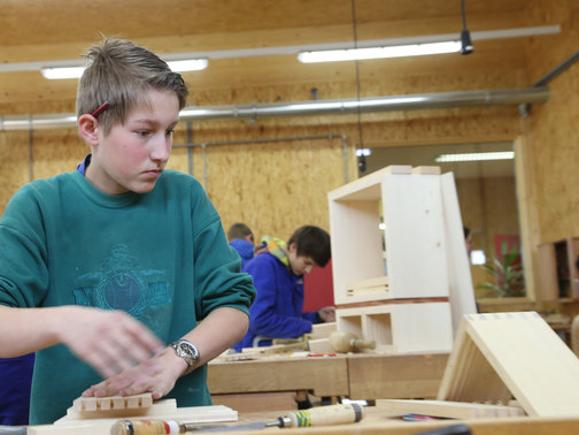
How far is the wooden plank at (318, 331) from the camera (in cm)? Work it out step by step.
Opposite edges: (304, 335), (336, 330)
Actual span ≈ 22.8 cm
Span in the image = √((336 - 304)² + (335 - 330)²) = 32 px
Focal length ≈ 670 px
Depth = focal length × actual span / span in the image = 670 × 22.8 / 32 = 477.4 cm
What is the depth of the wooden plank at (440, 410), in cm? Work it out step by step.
Opposite edges: (375, 405), (524, 414)
Actual span ≈ 29.9 cm
Span in the image = √((524 - 375)² + (414 - 405)²) = 149 px
Depth = focal length × actual span / span in the image = 670 × 29.9 / 149 = 134.4 cm
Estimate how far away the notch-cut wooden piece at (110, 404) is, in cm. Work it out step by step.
Opposite edges: (68, 409), (154, 403)
Actual span ≈ 16.1 cm
Span in the image = √((154 - 68)² + (409 - 403)²) = 86 px
Depth = focal length × actual span / span in the image = 670 × 16.1 / 86 = 125.4 cm
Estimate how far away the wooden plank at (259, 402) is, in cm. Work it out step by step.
Opposite edges: (214, 404), (295, 401)
Actual span ≈ 32.1 cm
Span in the image = √((295 - 214)² + (404 - 401)²) = 81 px
Depth = focal length × actual span / span in the image = 670 × 32.1 / 81 = 265.5 cm
